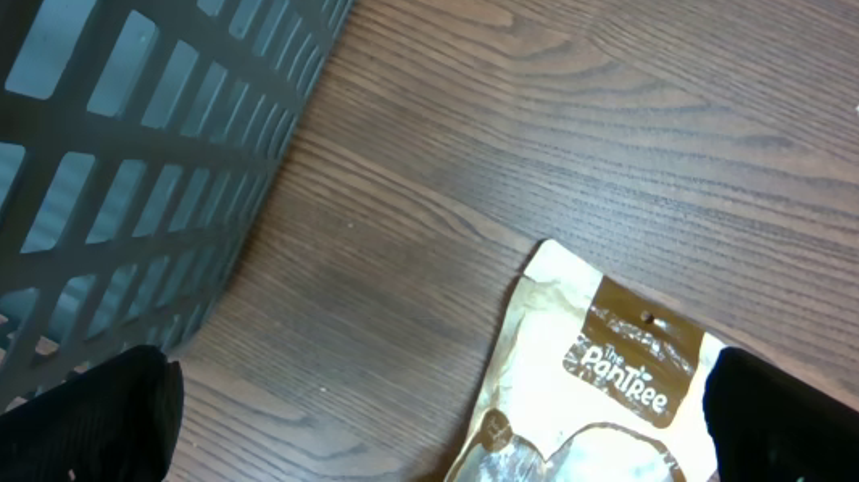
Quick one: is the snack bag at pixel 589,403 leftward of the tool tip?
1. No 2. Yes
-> 1
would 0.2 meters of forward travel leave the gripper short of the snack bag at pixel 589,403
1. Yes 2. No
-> 2
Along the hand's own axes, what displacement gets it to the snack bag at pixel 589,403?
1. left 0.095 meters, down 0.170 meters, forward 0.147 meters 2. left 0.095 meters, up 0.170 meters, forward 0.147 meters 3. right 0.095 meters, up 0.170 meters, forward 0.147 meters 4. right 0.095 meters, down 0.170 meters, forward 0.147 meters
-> 4
